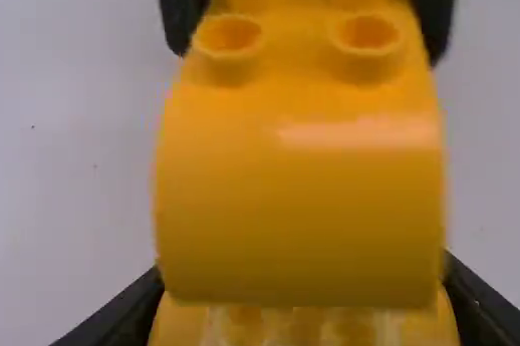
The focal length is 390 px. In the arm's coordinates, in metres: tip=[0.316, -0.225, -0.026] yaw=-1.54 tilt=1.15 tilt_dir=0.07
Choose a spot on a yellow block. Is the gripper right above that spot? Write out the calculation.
Yellow block: pixel (298, 176)
Where the gripper would land: (303, 276)
Error right in the image ≈ 0.006 m
Error up in the image ≈ -0.009 m (measured parallel to the ground, though from here the point appears above the landing spot)
Image right, in the arm's axes = (cos(yaw), sin(yaw)) = (cos(-1.54), sin(-1.54)) = (0.031, -1.000)
Image up, in the arm's axes = (-sin(yaw), cos(yaw)) = (1.000, 0.031)
Move = error right × image right + error up × image up = 0.006 × (0.031, -1.000) + (-0.009) × (1.000, 0.031) = (-0.009, -0.006) m
Target = tip + move = (0.316, -0.225) + (-0.009, -0.006) = (0.307, -0.231) m
Length of the move = √((-0.009)² + (-0.006)²) = 0.011 m
Lined up (within 0.02 m)? 0.011 < 0.02, so yes
